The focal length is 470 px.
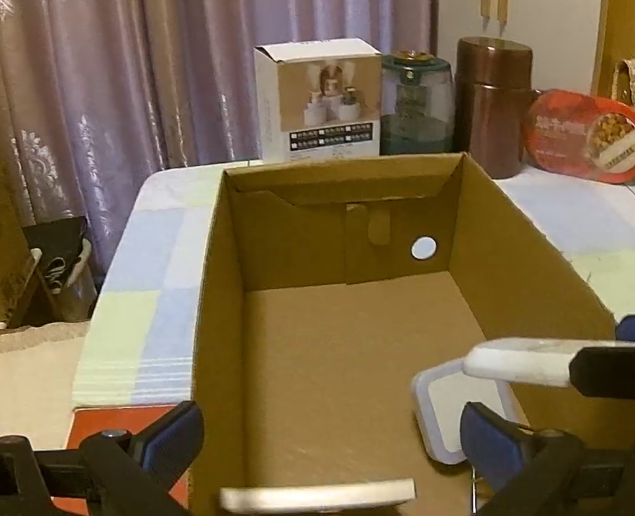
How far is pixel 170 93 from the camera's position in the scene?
1.330m

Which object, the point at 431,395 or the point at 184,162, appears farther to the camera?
the point at 184,162

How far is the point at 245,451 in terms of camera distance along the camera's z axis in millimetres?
298

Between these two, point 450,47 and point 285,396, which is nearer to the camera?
point 285,396

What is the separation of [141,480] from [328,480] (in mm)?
235

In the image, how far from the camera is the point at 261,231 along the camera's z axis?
41.1 cm

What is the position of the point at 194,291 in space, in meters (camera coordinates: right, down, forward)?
(-0.121, 0.032, 0.452)

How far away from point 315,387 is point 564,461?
11.12 inches

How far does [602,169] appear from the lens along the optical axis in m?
0.622

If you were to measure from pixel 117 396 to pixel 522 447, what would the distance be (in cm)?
33.3

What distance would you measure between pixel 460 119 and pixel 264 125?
0.893 ft

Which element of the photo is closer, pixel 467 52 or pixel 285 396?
pixel 285 396

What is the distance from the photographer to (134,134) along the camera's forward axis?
145.2cm

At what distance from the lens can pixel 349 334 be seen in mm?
394

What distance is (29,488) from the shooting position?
65 mm

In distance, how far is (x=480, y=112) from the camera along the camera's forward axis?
1.973 feet

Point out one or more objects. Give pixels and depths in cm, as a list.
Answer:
- lidded container (441, 404): 28.1 cm

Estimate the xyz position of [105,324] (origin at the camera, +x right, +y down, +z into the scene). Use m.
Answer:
(-0.203, 0.061, 0.417)
